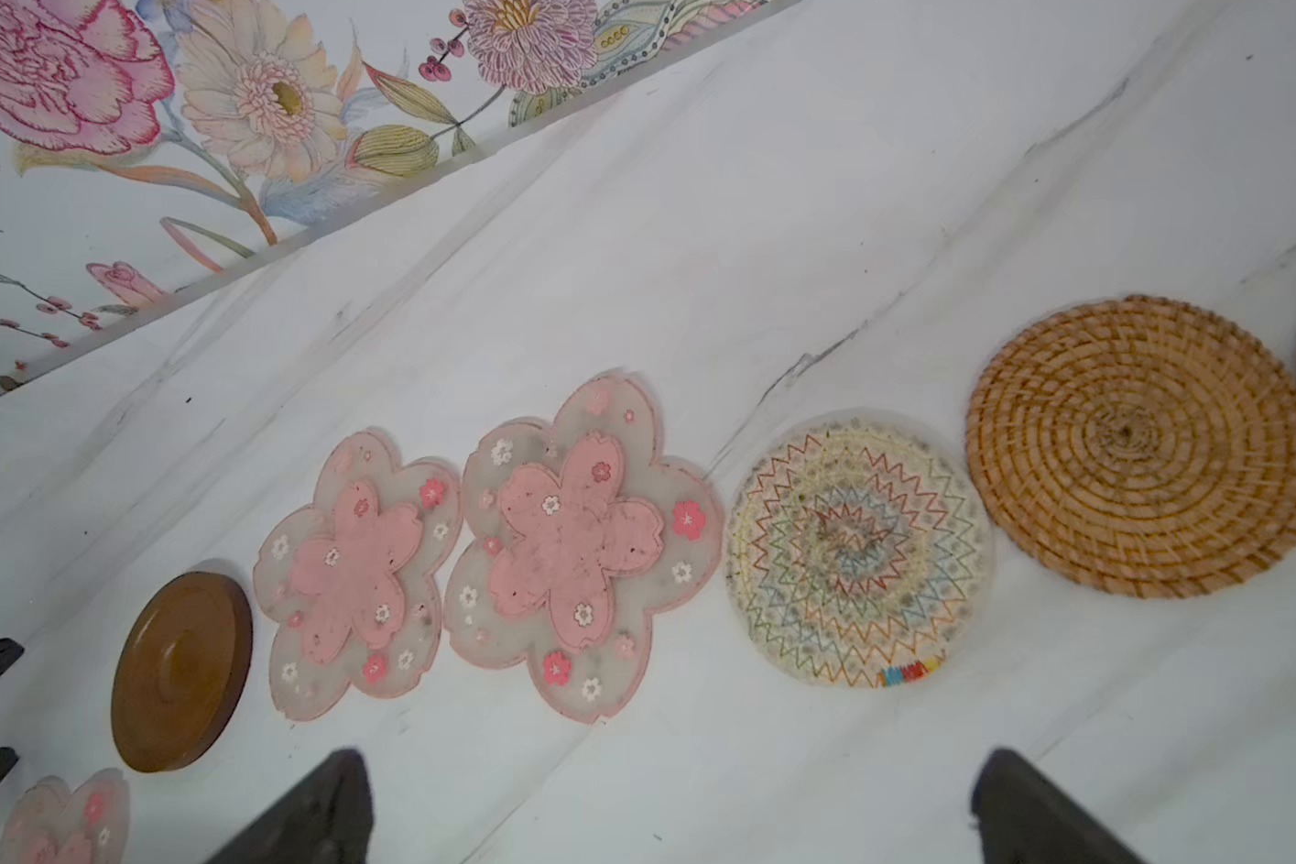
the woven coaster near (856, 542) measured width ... 10.1 cm
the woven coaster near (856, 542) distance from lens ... 25.1 cm
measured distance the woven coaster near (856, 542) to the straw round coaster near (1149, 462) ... 10.6 cm
